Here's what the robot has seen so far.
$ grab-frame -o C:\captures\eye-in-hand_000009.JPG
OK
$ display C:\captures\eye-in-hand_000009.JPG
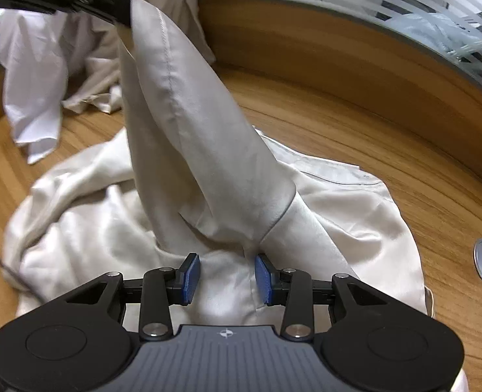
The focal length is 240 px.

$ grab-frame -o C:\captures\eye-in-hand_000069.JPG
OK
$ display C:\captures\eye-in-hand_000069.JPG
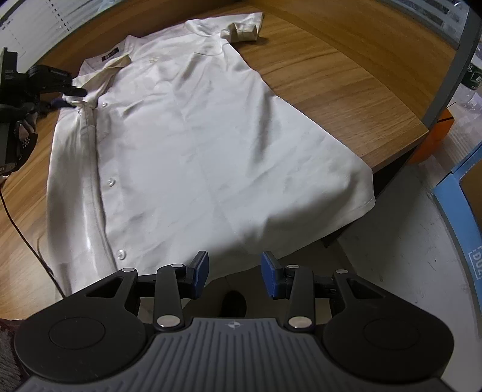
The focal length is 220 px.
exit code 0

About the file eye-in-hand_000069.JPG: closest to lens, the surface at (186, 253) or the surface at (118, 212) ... The surface at (186, 253)
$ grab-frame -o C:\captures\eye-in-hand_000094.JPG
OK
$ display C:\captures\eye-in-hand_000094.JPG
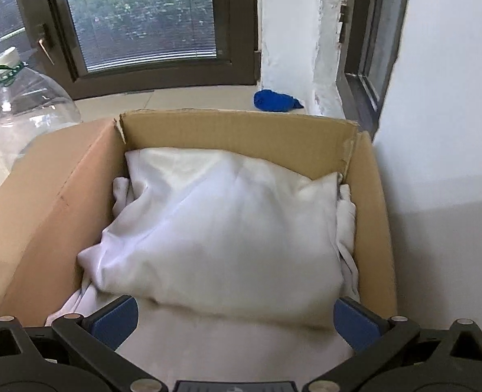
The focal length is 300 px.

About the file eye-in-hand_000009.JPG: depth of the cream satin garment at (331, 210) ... 223mm
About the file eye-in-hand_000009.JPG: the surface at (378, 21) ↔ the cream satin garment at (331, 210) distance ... 267mm
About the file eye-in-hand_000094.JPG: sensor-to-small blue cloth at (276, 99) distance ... 836mm
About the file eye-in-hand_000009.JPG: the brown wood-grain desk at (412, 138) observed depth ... 300mm
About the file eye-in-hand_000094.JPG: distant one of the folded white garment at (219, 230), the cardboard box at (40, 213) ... The folded white garment
